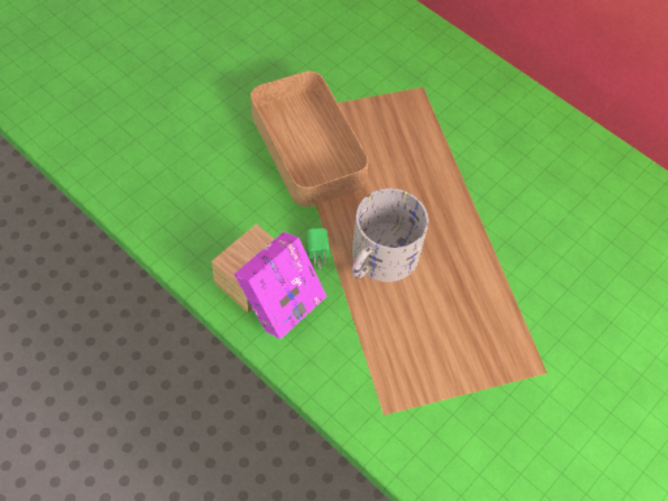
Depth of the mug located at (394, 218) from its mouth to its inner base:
78 mm
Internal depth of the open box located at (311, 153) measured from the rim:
43 mm
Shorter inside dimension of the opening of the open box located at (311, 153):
107 mm
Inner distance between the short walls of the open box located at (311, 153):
189 mm
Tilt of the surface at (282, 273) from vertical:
32 degrees
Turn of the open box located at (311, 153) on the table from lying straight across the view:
66 degrees
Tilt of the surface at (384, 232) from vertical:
90 degrees
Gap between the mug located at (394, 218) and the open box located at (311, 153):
60 mm
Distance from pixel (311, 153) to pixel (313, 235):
154 mm
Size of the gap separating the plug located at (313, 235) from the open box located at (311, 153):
51 mm
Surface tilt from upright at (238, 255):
90 degrees
